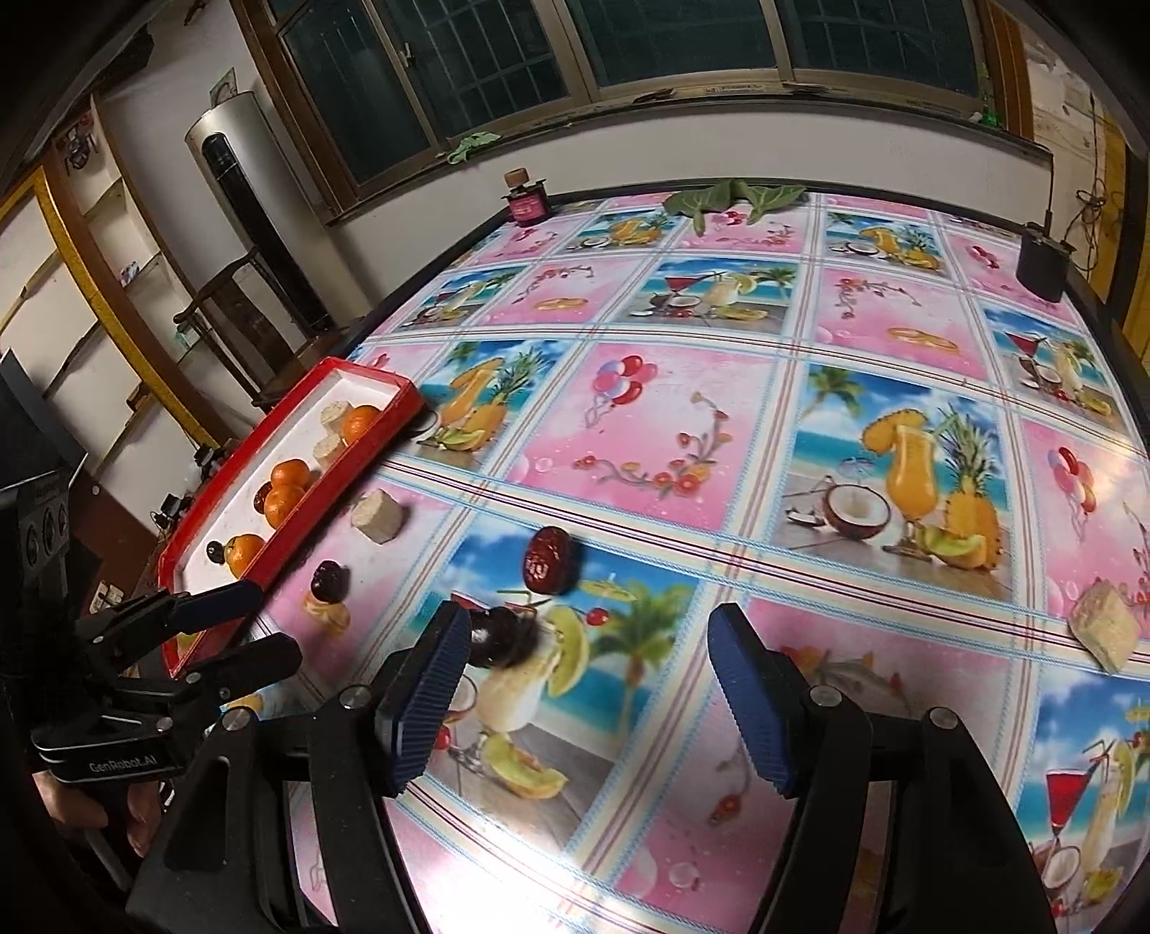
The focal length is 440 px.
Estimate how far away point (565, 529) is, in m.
0.215
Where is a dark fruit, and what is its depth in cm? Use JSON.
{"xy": [504, 636], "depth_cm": 17.1}
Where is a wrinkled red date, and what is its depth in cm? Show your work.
Pixel: (548, 549)
Edges: (543, 593), (550, 526)
Span in pixels = sqrt((550 - 543)**2 + (593 - 526)**2) = 67 px
Physical span ~ 3.0 cm
Depth = focal length * physical span / span in pixels = 440 * 3.0 / 67 = 19.7 cm
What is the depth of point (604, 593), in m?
0.188
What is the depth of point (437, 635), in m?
0.095
